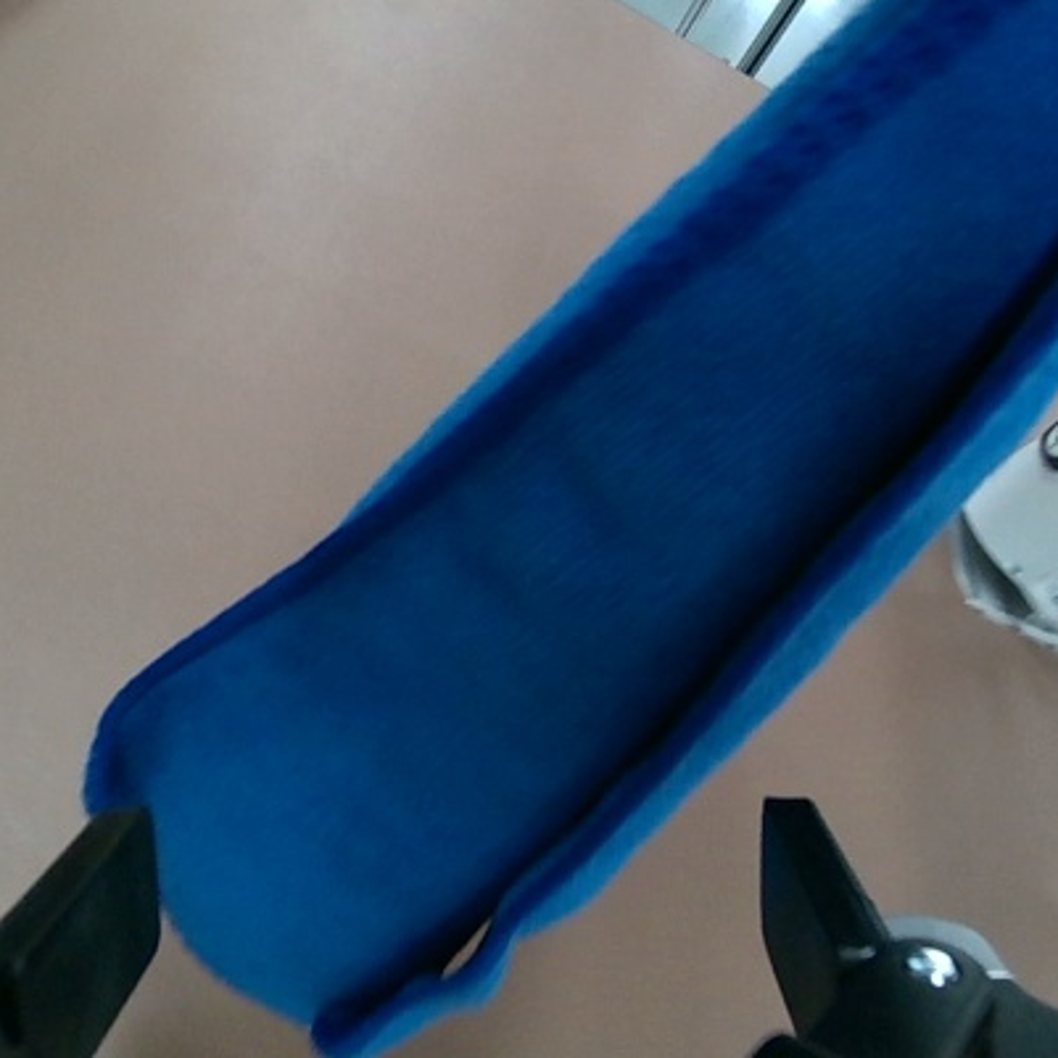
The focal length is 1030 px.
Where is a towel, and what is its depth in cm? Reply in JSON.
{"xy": [404, 755], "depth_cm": 16.3}
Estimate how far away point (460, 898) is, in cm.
17.2
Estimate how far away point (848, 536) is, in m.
0.13
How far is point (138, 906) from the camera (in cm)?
14.3
